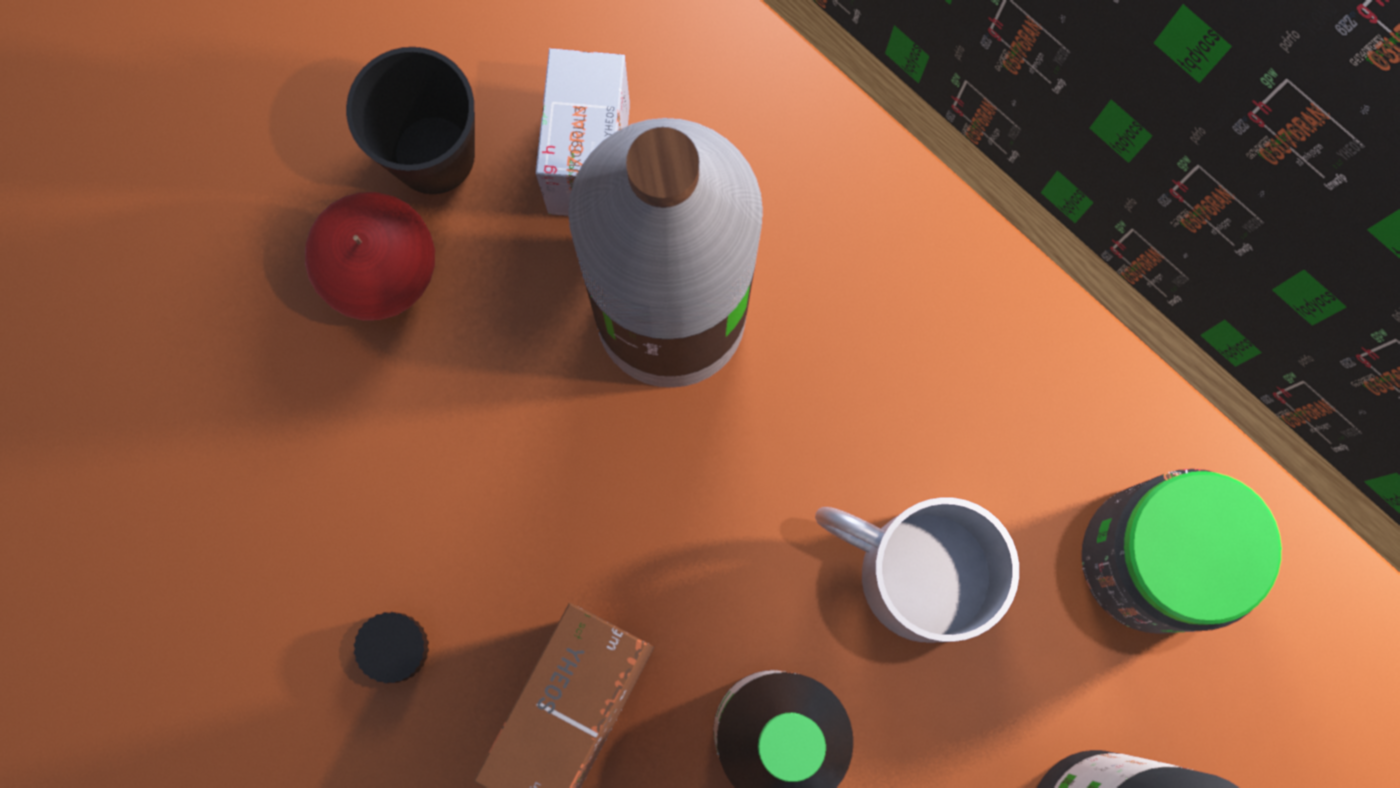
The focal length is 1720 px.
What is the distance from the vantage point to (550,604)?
981 millimetres

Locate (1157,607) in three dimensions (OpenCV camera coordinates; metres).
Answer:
(0.237, 0.110, 0.888)

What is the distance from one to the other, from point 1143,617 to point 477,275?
424 mm

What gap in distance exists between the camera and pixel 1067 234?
1943 millimetres

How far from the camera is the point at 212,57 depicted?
1.029 metres

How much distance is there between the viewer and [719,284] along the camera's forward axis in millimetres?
769

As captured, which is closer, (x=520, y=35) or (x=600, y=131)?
(x=600, y=131)

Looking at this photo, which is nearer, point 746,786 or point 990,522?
point 746,786

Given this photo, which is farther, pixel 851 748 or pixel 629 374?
pixel 629 374

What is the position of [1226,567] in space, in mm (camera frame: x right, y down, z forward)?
(271, 89, 884)

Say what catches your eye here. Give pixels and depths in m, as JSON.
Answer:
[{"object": "jar", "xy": [1182, 552], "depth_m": 0.885}, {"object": "cup", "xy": [415, 118], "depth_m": 1.016}]

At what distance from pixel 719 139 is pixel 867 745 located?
37.9 centimetres

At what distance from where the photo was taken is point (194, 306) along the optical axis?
1.006 meters

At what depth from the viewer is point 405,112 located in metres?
1.003

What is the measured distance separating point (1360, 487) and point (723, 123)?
3.784ft

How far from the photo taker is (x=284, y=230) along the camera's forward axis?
1.014 metres

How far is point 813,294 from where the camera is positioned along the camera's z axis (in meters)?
1.010

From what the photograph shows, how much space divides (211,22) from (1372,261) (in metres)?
0.975
